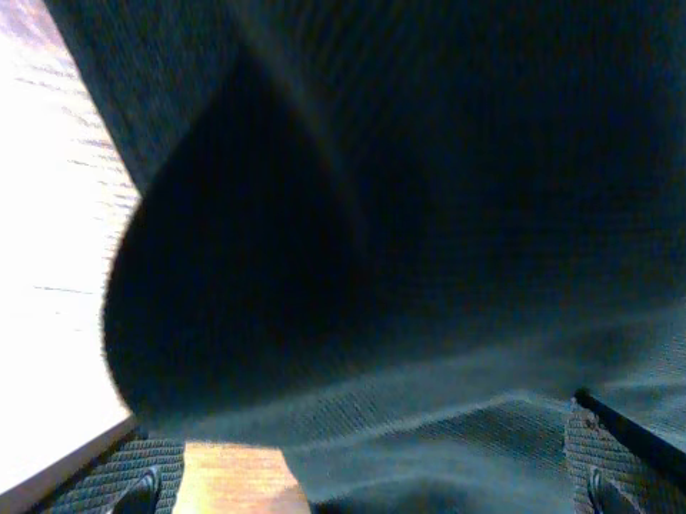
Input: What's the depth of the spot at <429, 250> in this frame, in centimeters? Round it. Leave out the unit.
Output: 8
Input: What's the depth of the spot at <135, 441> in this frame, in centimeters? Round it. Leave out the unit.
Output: 8
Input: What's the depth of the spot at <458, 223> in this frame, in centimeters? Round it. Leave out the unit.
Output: 8
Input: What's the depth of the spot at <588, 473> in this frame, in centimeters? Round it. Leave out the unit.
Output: 8
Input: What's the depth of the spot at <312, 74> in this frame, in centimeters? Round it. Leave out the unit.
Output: 7
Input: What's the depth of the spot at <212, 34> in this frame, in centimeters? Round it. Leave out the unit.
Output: 6
